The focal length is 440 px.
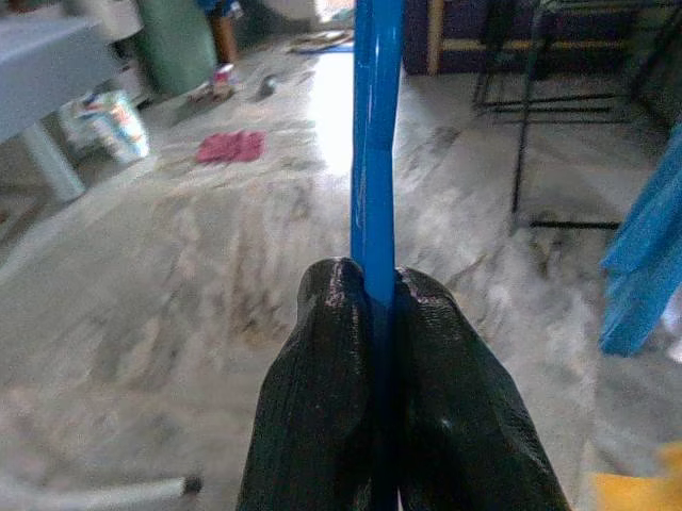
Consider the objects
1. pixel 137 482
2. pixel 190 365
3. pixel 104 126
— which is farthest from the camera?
pixel 104 126

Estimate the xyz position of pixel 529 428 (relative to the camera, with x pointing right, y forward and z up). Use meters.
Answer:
(0.026, 0.060, -0.024)

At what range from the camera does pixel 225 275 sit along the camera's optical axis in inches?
44.11

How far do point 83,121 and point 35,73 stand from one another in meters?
1.42

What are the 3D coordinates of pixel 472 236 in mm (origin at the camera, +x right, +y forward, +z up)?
(346, 1182, 46)

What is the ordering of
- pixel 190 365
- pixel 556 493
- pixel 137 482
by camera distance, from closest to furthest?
pixel 556 493, pixel 137 482, pixel 190 365

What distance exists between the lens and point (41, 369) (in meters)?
0.93

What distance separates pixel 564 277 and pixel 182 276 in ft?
3.14

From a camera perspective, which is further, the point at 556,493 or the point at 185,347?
the point at 185,347

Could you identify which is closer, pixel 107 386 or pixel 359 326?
pixel 359 326

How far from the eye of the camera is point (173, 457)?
0.78 m

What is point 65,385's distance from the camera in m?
0.90

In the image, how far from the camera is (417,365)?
63 mm

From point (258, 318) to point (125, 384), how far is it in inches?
11.95

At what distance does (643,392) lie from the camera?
0.83 metres

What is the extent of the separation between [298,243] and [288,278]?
13.8cm

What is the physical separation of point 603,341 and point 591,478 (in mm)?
281

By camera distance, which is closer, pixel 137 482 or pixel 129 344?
pixel 137 482

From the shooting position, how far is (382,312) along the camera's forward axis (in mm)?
78

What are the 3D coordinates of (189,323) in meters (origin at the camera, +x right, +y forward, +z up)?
(-0.364, 1.006, -0.162)

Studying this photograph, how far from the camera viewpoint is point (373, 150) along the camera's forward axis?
0.08m

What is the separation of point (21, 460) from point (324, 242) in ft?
2.60

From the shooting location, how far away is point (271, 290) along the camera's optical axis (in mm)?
1072
